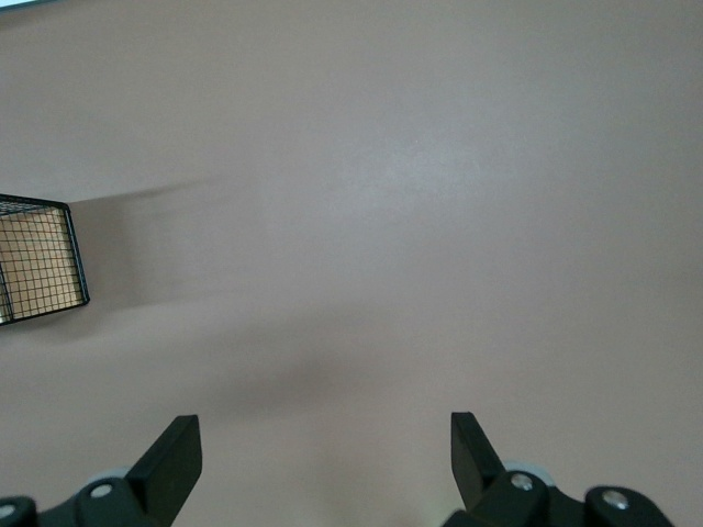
From the lens, the spot at pixel (586, 389) is about 0.660 metres away.
Measured in 3D, the distance from the spot at pixel (679, 225) to the spot at pixel (316, 412) is 0.624 metres.
distance from the spot at pixel (586, 389) to the spot at pixel (464, 194) is roughly 0.360 metres
From the viewpoint of this photo, the spot at pixel (679, 225) is 0.636 metres away.
In camera coordinates, the spot at pixel (325, 327) has a depth of 0.658 metres.
From the spot at pixel (144, 439) to the spot at pixel (341, 78) it is 0.640 metres.
